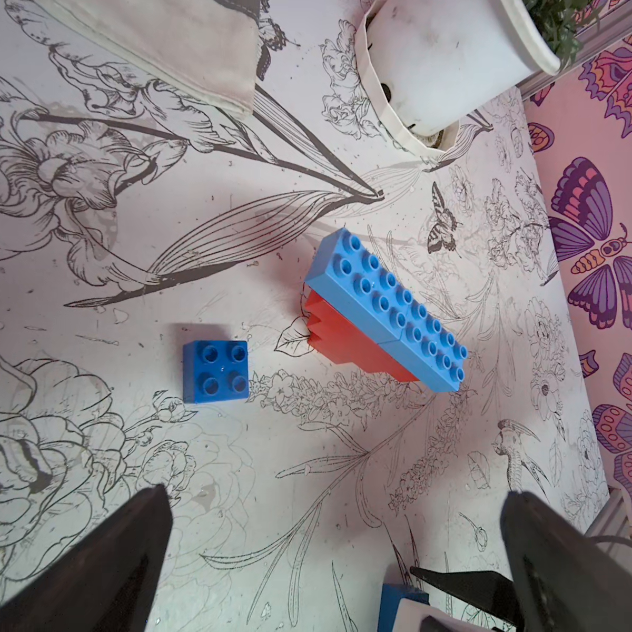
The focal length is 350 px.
TCP to the white cloth at (188, 40) along tool axis:
0.229 metres
lateral move to align with the white cloth at (188, 40):
left 0.101 metres
end effector tip to the blue brick at (216, 361) distance:
0.121 metres
Wrist image vertical direction from the gripper axis for the white cloth at (188, 40):
up
